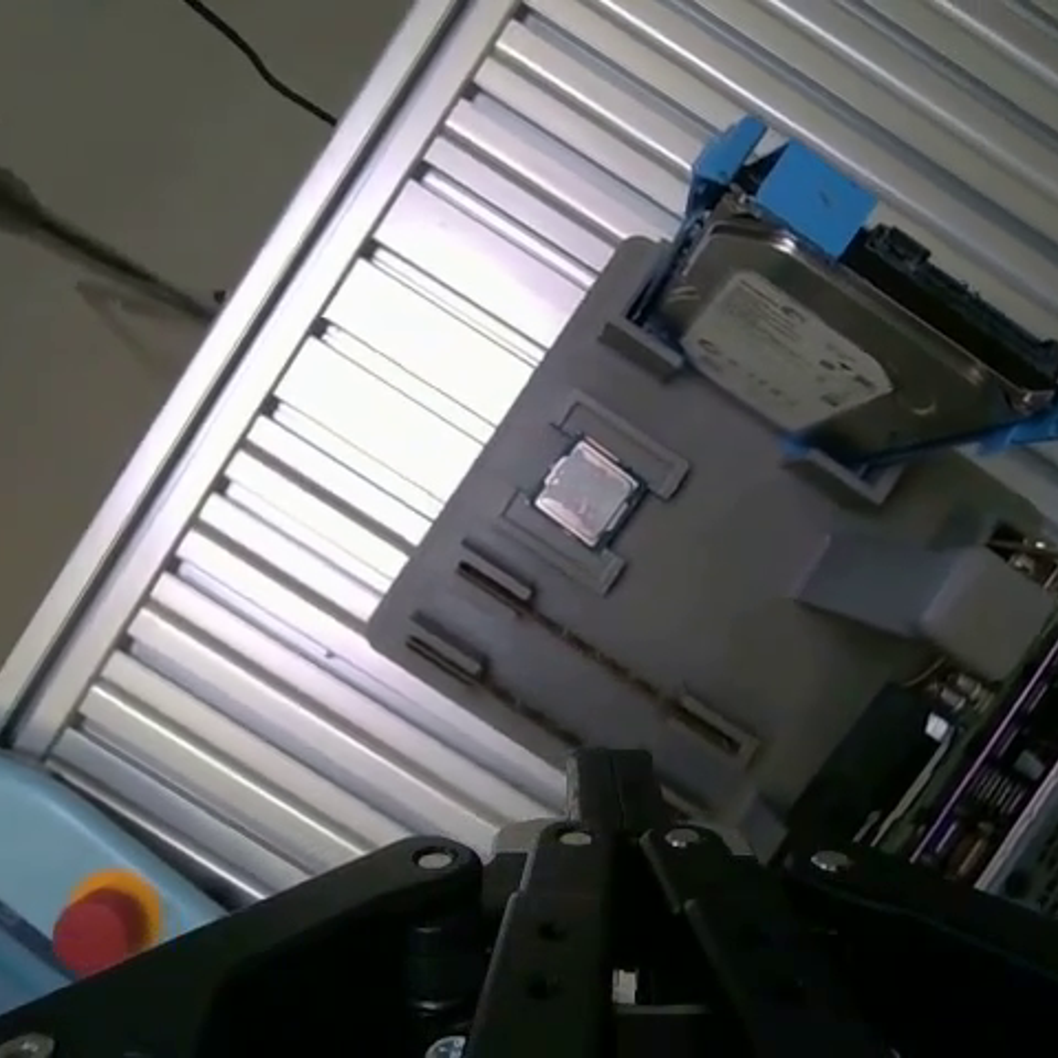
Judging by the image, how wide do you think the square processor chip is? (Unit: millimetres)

35 millimetres

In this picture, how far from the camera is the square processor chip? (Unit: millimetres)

354 millimetres

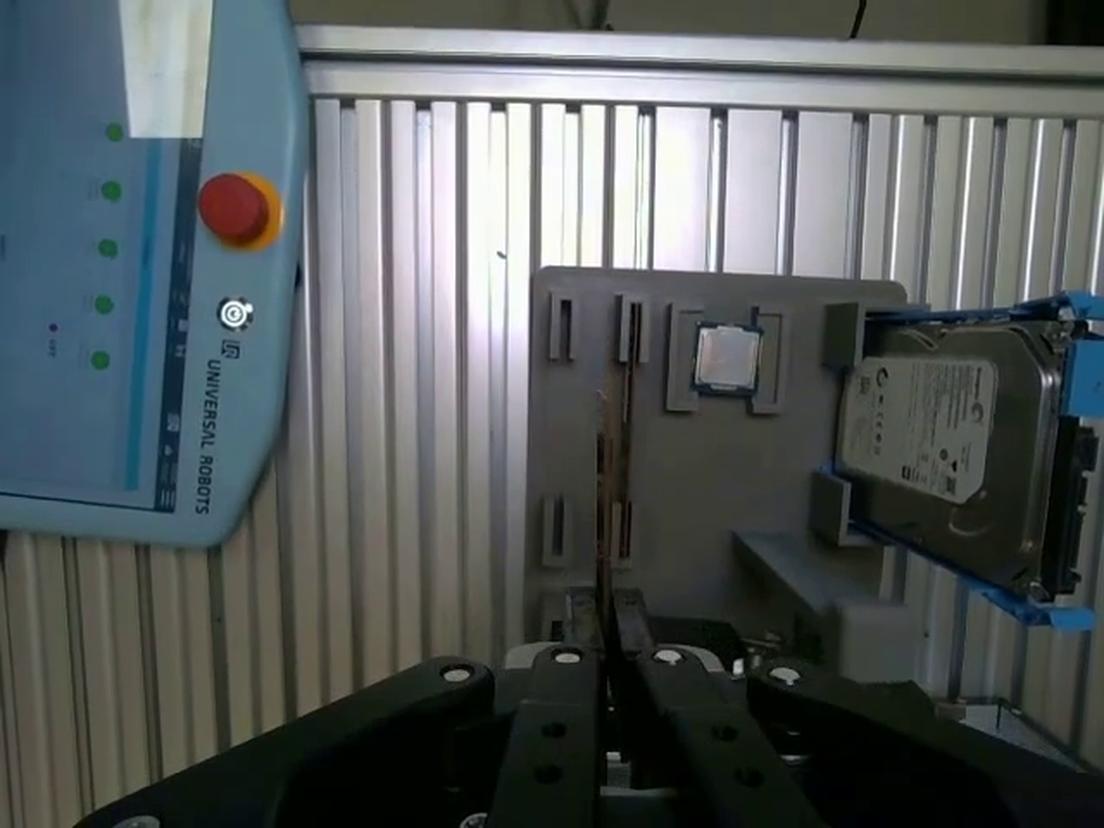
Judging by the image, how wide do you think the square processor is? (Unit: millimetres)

34 millimetres

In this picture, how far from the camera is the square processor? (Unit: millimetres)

361 millimetres

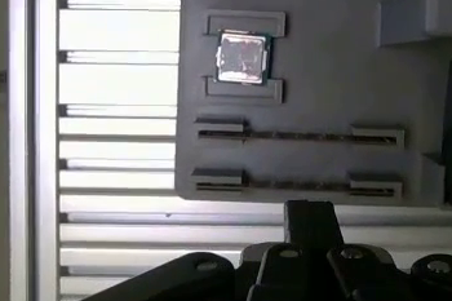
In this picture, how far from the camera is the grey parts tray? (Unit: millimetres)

367 millimetres

